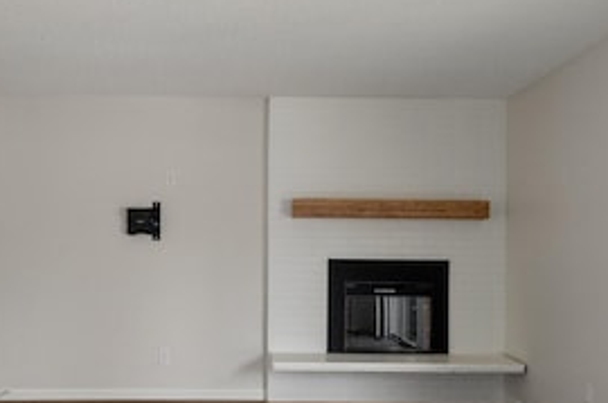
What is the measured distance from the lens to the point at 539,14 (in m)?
4.06

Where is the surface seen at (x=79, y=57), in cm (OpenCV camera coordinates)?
(-139, -88, 488)

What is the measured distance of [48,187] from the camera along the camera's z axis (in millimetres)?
6072

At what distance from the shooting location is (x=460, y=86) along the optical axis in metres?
5.72

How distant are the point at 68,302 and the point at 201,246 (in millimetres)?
1124

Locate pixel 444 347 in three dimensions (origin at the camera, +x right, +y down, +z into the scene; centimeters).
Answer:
(110, 115, 609)

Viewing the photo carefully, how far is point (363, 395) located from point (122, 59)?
305cm

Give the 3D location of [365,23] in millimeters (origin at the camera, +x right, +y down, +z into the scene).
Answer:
(317, -919, 4192)

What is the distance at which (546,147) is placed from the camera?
5.39 m

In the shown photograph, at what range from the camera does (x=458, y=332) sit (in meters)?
6.10

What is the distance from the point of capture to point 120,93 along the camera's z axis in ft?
19.6

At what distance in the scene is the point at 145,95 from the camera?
19.9ft

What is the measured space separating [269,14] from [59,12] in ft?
3.46

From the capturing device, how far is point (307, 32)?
435 cm

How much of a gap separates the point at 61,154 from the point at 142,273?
3.69 feet

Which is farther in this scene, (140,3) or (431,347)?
(431,347)

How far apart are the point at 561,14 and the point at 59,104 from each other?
3816 mm

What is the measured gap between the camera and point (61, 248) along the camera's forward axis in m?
6.04

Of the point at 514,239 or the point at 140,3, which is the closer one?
the point at 140,3

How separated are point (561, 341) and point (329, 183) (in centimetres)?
210

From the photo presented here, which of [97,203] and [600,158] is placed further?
[97,203]
